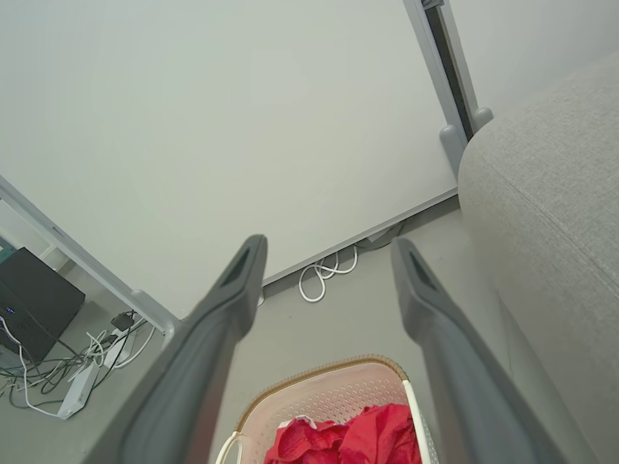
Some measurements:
At which pixel can you see the basket, and how far away, in cm?
(321, 394), 51.7 cm

Report the depth value at point (147, 77). Use cm.
64.3

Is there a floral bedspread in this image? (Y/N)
N.

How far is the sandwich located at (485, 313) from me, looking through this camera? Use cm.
Sandwich not found.

Give the depth of point (585, 32) relative to the camera. Use cm.
58.0

